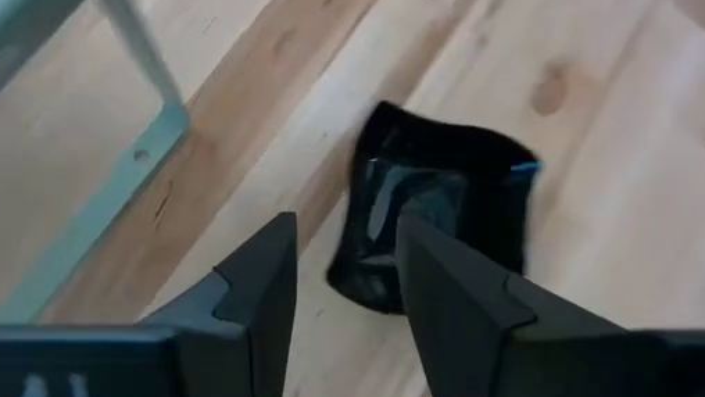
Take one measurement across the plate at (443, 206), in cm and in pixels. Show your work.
Actual span: about 8.7 cm
Opposite edges: (348, 199), (524, 239)
Span in pixels = sqrt((524 - 348)^2 + (239 - 199)^2) = 180 px
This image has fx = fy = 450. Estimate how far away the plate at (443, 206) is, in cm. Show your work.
Depth = focal length * actual span / span in pixels = 450 * 8.7 / 180 = 21.7 cm
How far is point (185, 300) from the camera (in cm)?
6.3
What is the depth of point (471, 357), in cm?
6.9
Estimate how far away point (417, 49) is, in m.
0.241
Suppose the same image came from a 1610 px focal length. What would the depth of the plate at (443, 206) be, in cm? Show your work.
Depth = focal length * actual span / span in pixels = 1610 * 8.7 / 180 = 77.8 cm
